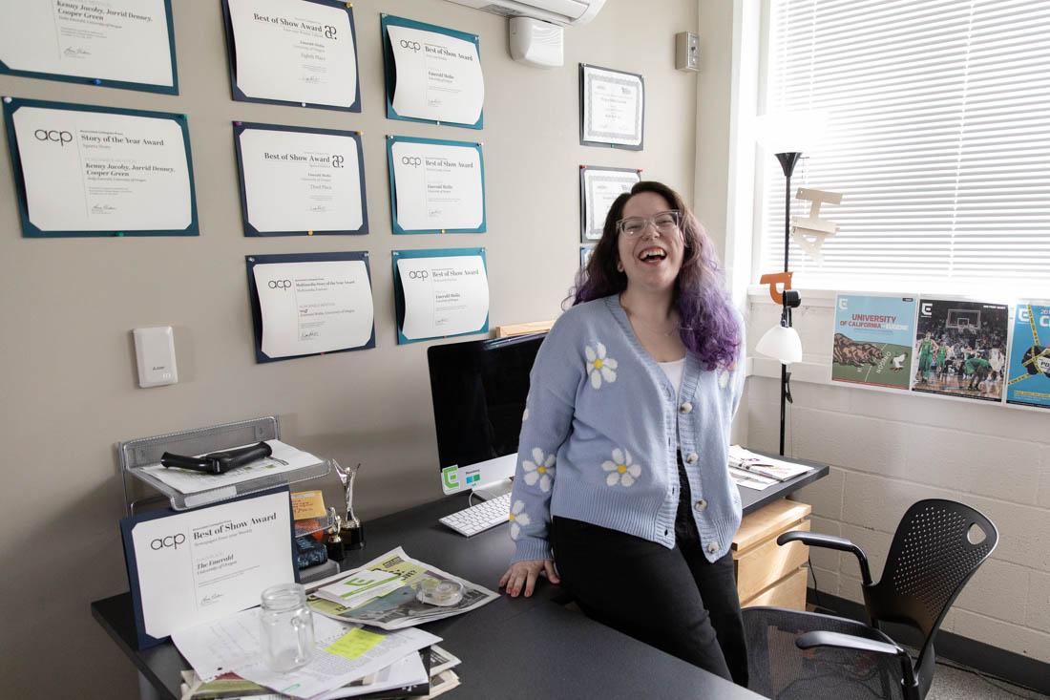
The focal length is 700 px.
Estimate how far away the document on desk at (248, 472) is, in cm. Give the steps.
Endpoints: (136, 469), (322, 460)
Real size ≈ 39.0 cm
Apparent size = sqrt((322 - 136)^2 + (469 - 460)^2) = 186 px
Distance from the camera = focal length * real size / apparent size = 700 * 39.0 / 186 = 146.8 cm
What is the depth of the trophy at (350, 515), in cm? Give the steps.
Endpoints: (348, 466), (353, 549)
Real size ≈ 20.3 cm
Apparent size = sqrt((353 - 348)^2 + (549 - 466)^2) = 83 px
Distance from the camera = focal length * real size / apparent size = 700 * 20.3 / 83 = 171.2 cm
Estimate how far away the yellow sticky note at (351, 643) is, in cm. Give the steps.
Endpoints: (325, 649), (384, 635)
Real size ≈ 10.7 cm
Apparent size = sqrt((384 - 325)^2 + (649 - 635)^2) = 61 px
Distance from the camera = focal length * real size / apparent size = 700 * 10.7 / 61 = 122.8 cm
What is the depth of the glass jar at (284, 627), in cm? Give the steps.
Endpoints: (282, 583), (291, 671)
Real size ≈ 14.9 cm
Apparent size = sqrt((291 - 282)^2 + (671 - 583)^2) = 88 px
Distance from the camera = focal length * real size / apparent size = 700 * 14.9 / 88 = 118.5 cm
